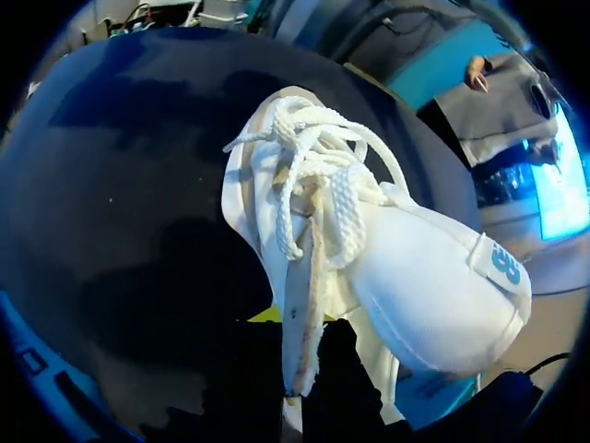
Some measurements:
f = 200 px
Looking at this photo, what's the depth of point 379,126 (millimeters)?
Point 379,126 sits about 311 millimeters away.
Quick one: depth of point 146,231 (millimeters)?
Depth: 159 millimeters.
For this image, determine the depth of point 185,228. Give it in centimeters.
Approximately 17.5 centimeters.
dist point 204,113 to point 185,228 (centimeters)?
About 14.6 centimeters.
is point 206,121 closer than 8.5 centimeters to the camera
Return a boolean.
false
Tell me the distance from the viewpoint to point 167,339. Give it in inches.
5.8 inches, roughly.
